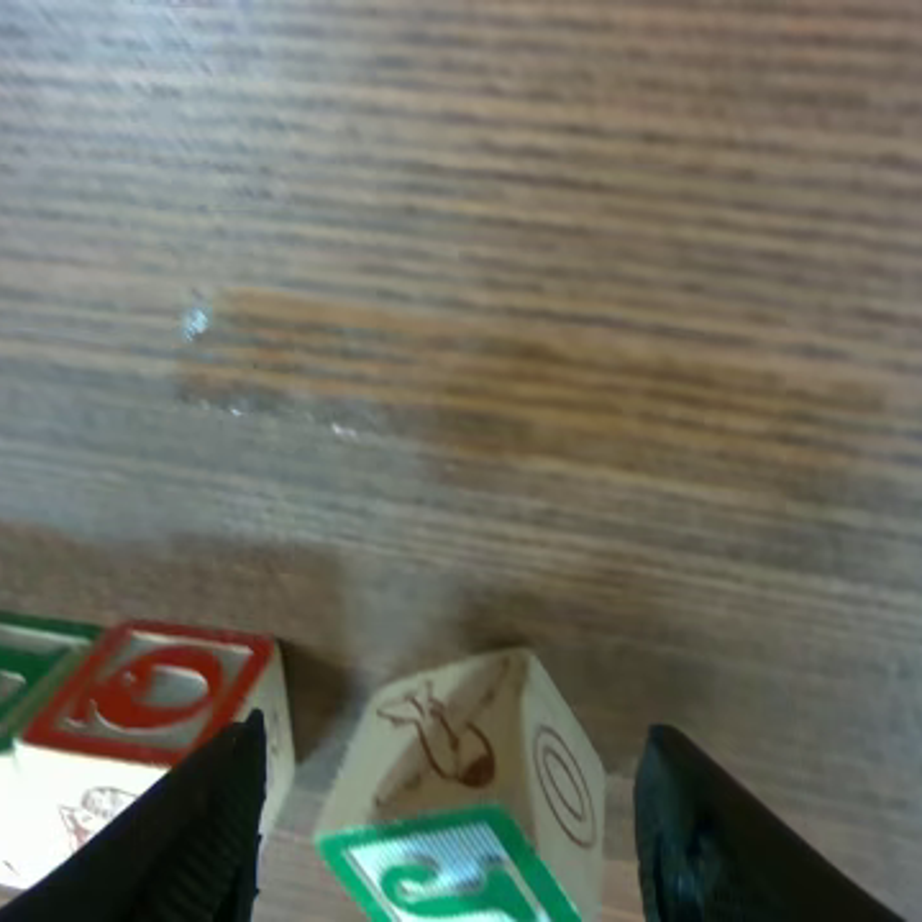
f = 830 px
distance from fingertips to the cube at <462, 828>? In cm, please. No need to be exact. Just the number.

1

